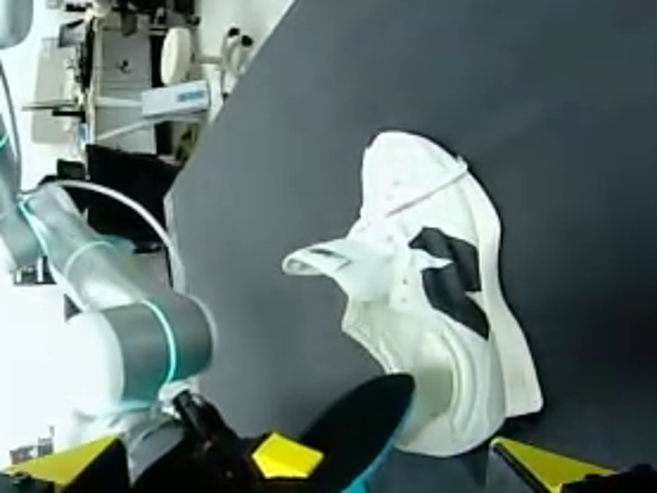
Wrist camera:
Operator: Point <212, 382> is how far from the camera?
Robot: 0.995 m
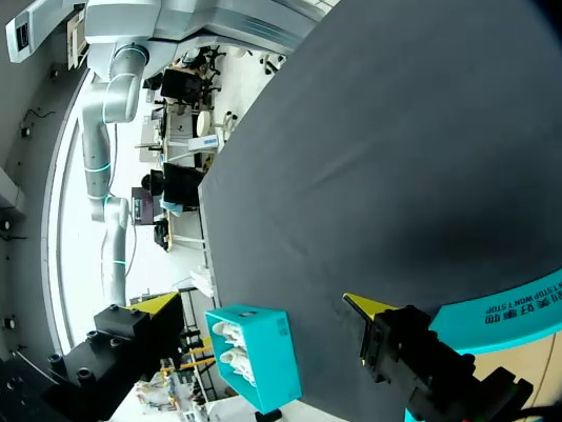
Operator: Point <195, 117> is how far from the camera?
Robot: 3.510 m
